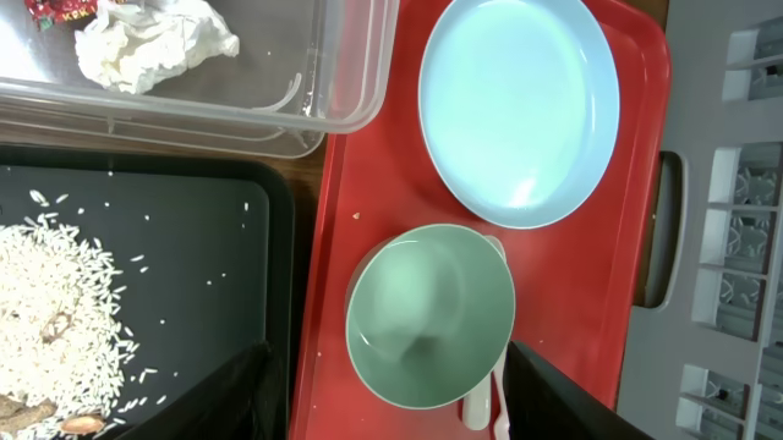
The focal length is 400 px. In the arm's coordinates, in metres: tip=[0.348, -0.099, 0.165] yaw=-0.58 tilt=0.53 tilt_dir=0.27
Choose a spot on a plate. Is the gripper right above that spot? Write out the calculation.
Plate: pixel (520, 111)
Going straight down, the gripper lands at: (299, 263)
Error right in the image ≈ 0.175 m
Error up in the image ≈ 0.106 m
Image right, in the arm's axes = (cos(yaw), sin(yaw)) = (cos(-0.58), sin(-0.58)) = (0.836, -0.548)
Image up, in the arm's axes = (-sin(yaw), cos(yaw)) = (0.548, 0.836)
Move = error right × image right + error up × image up = 0.175 × (0.836, -0.548) + 0.106 × (0.548, 0.836) = (0.204, -0.007) m
Goal = tip + move = (0.348, -0.099) + (0.204, -0.007) = (0.552, -0.106) m
Length of the move = √(0.204² + (-0.007)²) = 0.204 m
Lined up (within 0.02 m)? 0.204 ≥ 0.02, so no
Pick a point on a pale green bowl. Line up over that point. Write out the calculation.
Pale green bowl: pixel (428, 311)
Going straight down, the gripper lands at: (299, 263)
Error right in the image ≈ 0.100 m
Error up in the image ≈ -0.047 m
Image right, in the arm's axes = (cos(yaw), sin(yaw)) = (cos(-0.58), sin(-0.58)) = (0.836, -0.548)
Image up, in the arm's axes = (-sin(yaw), cos(yaw)) = (0.548, 0.836)
Move = error right × image right + error up × image up = 0.100 × (0.836, -0.548) + (-0.047) × (0.548, 0.836) = (0.058, -0.094) m
Goal = tip + move = (0.348, -0.099) + (0.058, -0.094) = (0.406, -0.193) m
Length of the move = √(0.058² + (-0.094)²) = 0.110 m
Lined up to begin with (within 0.02 m)? 0.110 ≥ 0.02, so no
